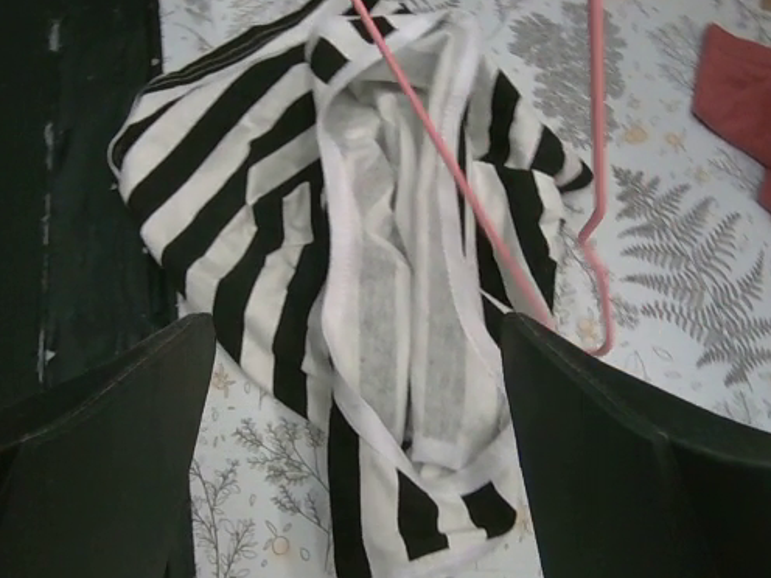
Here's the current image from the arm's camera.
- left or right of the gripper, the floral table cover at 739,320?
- Right, judging by the image.
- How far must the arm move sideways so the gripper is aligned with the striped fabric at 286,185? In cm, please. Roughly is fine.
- About 5cm to the left, I think.
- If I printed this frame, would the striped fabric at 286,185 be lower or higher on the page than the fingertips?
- In the frame, the striped fabric at 286,185 appears higher than the fingertips.
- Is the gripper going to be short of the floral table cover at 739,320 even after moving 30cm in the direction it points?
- no
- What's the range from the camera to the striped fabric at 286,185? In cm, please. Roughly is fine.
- The camera is 38cm from the striped fabric at 286,185.
